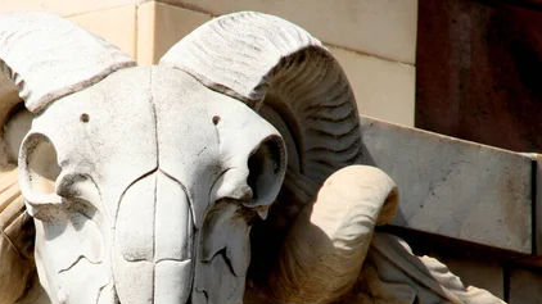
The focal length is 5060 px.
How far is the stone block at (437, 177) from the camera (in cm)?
1051.6
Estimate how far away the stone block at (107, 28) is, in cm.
985.9
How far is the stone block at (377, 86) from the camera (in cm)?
1057.8
